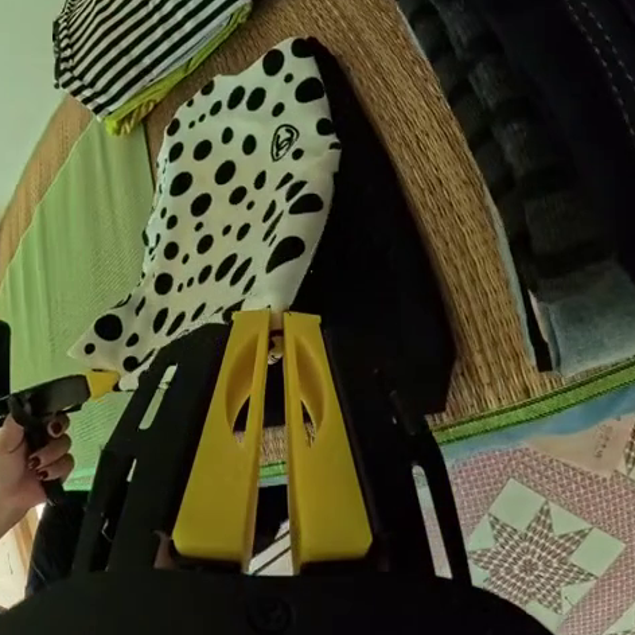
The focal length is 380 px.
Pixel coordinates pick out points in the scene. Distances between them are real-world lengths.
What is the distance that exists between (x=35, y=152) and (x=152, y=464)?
3.858ft

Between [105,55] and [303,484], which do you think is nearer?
[303,484]

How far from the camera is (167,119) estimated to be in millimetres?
464

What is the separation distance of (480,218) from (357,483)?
8.78 inches

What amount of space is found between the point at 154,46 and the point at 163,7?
0.05 metres

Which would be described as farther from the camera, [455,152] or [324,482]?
[455,152]

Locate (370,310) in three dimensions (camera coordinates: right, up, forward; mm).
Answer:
(38, 5, 268)

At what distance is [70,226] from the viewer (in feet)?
2.12

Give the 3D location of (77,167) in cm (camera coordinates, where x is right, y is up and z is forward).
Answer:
(-48.9, 31.9, 64.7)

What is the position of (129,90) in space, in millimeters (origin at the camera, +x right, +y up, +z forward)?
(-222, 282, 379)

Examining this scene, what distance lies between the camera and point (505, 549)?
2.182ft

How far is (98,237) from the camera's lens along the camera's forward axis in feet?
1.88

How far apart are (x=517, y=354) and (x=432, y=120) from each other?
0.18 metres

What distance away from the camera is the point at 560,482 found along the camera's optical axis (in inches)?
24.64

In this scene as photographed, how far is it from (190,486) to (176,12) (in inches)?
19.07

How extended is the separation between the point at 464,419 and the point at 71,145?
2.953ft

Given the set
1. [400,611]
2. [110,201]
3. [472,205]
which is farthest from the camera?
[110,201]

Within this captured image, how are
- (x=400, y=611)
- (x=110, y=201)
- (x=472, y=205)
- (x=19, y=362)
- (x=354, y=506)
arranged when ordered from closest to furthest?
(x=400, y=611), (x=354, y=506), (x=472, y=205), (x=110, y=201), (x=19, y=362)

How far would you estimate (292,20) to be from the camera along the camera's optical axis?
0.34 metres

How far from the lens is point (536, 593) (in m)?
0.62

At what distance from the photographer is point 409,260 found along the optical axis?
25.8 centimetres

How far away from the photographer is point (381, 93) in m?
0.28

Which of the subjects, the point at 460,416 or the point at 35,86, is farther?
the point at 35,86
